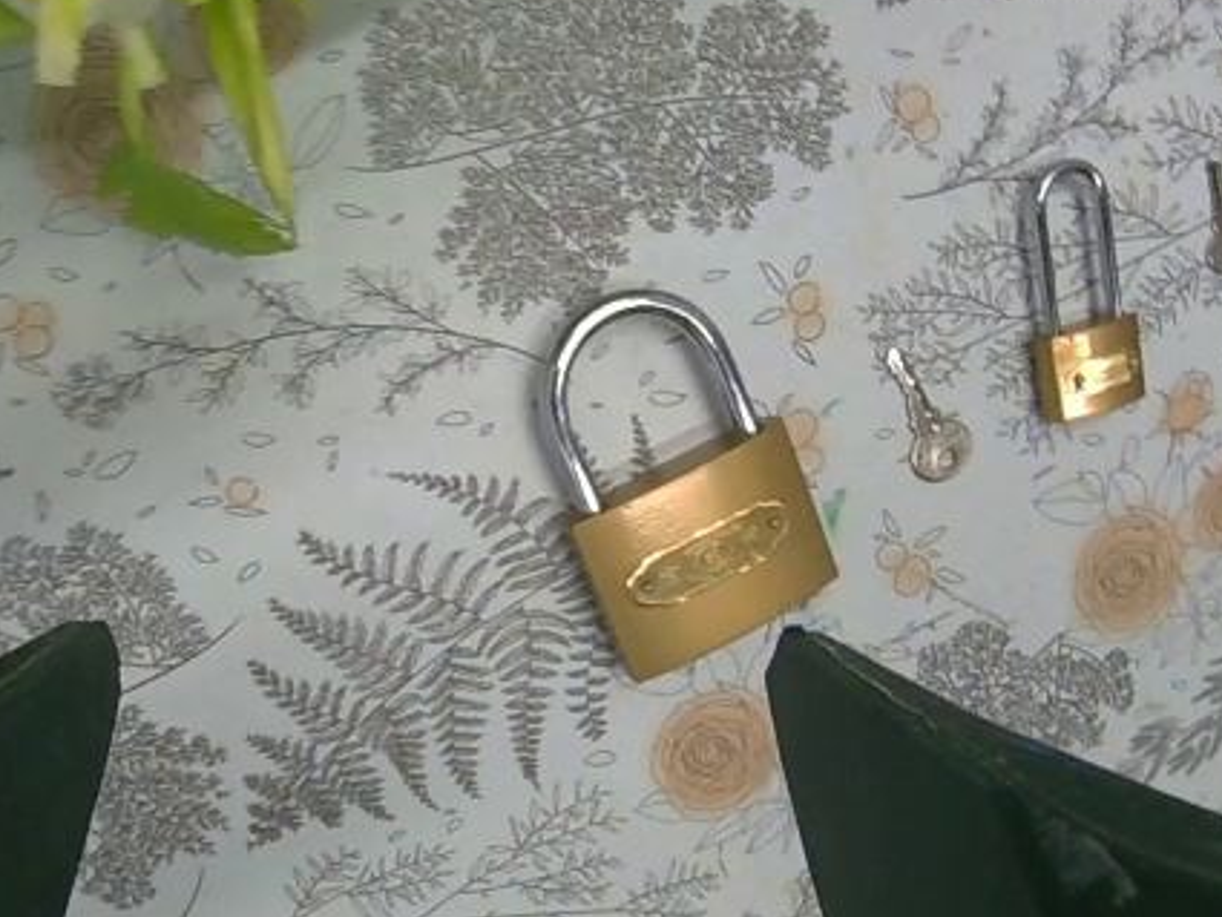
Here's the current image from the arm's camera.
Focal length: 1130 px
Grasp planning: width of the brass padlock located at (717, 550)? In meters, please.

Just about 0.059 m.

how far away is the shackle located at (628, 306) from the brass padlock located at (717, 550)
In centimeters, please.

Around 7.0 cm.

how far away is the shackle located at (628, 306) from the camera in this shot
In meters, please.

Its depth is about 0.299 m.

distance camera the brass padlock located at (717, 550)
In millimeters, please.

305 mm from the camera.

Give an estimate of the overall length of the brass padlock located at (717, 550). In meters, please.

0.099 m, roughly.

